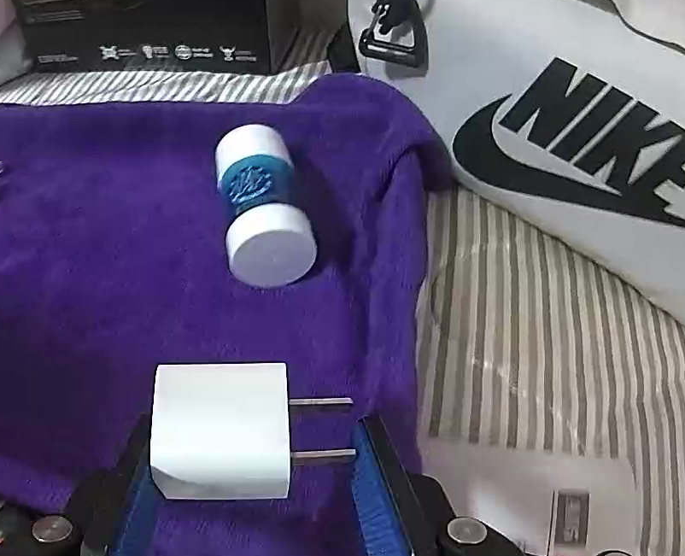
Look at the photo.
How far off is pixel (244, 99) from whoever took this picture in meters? 0.336 m
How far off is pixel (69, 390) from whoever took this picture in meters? 0.191 m
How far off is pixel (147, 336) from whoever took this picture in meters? 0.209 m
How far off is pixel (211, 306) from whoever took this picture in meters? 0.220 m
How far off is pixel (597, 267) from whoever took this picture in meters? 0.250 m
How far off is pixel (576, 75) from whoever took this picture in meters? 0.193 m
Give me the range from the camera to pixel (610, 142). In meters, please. 0.197 m
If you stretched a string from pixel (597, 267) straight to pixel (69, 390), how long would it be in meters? 0.256 m
